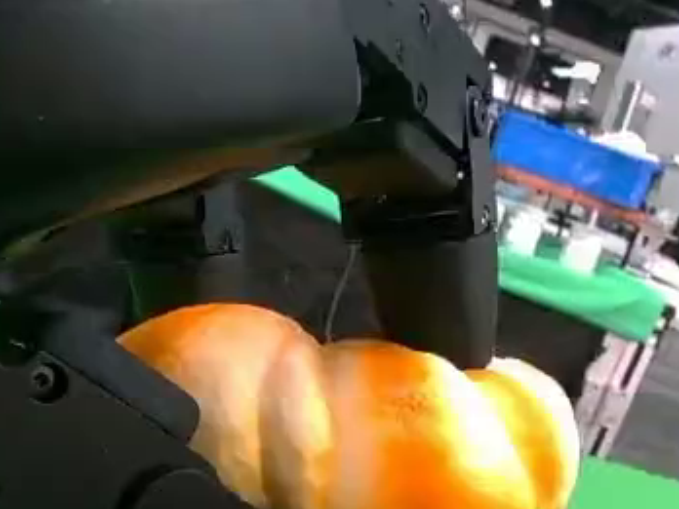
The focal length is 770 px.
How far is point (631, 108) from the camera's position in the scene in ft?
5.254

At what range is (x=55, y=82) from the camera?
67 mm

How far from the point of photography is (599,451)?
1.081m

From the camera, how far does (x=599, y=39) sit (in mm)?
6423

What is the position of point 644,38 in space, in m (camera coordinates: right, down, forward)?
(0.653, -0.463, 1.665)

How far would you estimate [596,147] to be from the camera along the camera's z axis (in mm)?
1080

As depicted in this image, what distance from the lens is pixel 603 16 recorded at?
6.358 m

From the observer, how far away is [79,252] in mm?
945

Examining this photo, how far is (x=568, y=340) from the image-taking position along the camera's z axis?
1.032m

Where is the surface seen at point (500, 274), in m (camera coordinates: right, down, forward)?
(0.212, 0.027, 1.011)

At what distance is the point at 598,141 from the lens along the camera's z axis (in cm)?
108.7

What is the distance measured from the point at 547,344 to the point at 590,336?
0.061 meters

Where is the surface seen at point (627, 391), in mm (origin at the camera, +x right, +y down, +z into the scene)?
(409, 194, 1060)
